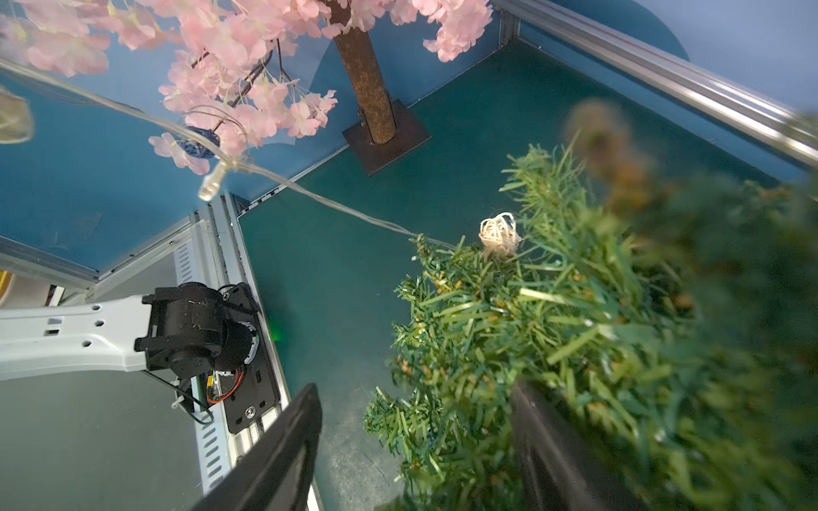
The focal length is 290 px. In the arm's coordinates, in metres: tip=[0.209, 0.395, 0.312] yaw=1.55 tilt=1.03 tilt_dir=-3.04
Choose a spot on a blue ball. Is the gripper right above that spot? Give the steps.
Blue ball: pixel (191, 147)
Going straight down, the gripper lands at: (456, 424)
Offset right in the picture ≈ -0.283 m
Offset up in the picture ≈ 0.258 m
Picture right, in the arm's axes = (cos(yaw), sin(yaw)) = (cos(1.55), sin(1.55)) = (0.021, 1.000)
Picture up, in the arm's axes = (-sin(yaw), cos(yaw)) = (-1.000, 0.021)
Move = offset right * picture right + offset up * picture up = -0.283 * (0.021, 1.000) + 0.258 * (-1.000, 0.021) = (-0.264, -0.278) m
Goal = tip + move = (0.209, 0.395) + (-0.264, -0.278) = (-0.055, 0.117) m
Length of the move = sqrt((-0.264)^2 + (-0.278)^2) = 0.383 m
Lined up (within 0.02 m)? 0.383 >= 0.02, so no
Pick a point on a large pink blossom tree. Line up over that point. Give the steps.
Large pink blossom tree: pixel (231, 89)
Going straight down, the gripper lands at: (456, 424)
Offset right in the picture ≈ -0.223 m
Offset up in the picture ≈ 0.304 m
Picture right, in the arm's axes = (cos(yaw), sin(yaw)) = (cos(1.55), sin(1.55)) = (0.021, 1.000)
Picture up, in the arm's axes = (-sin(yaw), cos(yaw)) = (-1.000, 0.021)
Move = offset right * picture right + offset up * picture up = -0.223 * (0.021, 1.000) + 0.304 * (-1.000, 0.021) = (-0.309, -0.217) m
Goal = tip + move = (0.209, 0.395) + (-0.309, -0.217) = (-0.100, 0.178) m
Length of the move = sqrt((-0.309)^2 + (-0.217)^2) = 0.378 m
Lined up already (within 0.02 m)? 0.378 >= 0.02, so no
